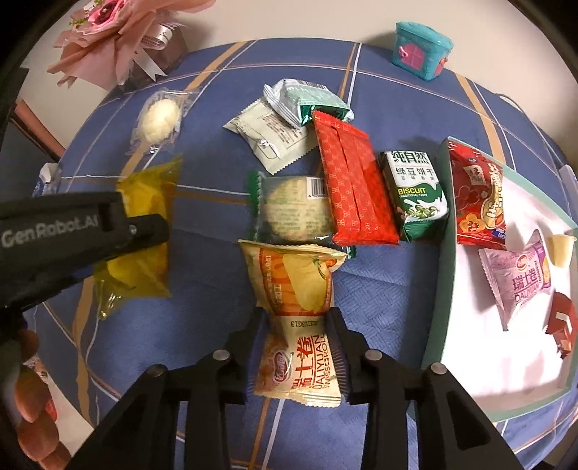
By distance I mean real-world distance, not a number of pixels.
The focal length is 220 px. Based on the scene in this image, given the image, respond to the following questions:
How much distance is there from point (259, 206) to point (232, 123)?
0.102m

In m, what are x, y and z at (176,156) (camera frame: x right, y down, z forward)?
(-0.122, -0.103, 0.195)

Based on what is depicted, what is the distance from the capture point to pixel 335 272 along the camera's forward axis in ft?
0.488

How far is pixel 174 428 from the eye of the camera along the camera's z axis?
0.050 meters

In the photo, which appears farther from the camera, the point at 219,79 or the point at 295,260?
the point at 219,79

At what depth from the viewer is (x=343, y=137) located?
0.159 metres

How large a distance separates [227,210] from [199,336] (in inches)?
3.89

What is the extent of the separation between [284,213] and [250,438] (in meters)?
0.163

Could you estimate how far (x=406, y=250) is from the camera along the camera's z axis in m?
0.148

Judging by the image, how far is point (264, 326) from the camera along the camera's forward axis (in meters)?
0.105

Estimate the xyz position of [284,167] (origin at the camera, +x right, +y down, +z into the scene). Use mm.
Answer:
(-7, -72, 177)

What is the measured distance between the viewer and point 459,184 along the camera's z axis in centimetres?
13.3

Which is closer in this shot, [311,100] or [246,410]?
[246,410]

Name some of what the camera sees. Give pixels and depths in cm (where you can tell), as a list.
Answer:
- teal box (421, 49)
- pink bouquet (119, 28)
- pink Swiss roll packet (516, 278)
- green biscuit packet (415, 195): 13.3 cm
- yellow packet (144, 195): 12.4 cm
- green-rimmed white tray (444, 253): 13.4 cm

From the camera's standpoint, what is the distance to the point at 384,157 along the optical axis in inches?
5.94

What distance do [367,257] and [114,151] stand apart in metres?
0.355

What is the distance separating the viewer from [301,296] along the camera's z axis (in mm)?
115

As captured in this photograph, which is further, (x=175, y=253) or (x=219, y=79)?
(x=219, y=79)
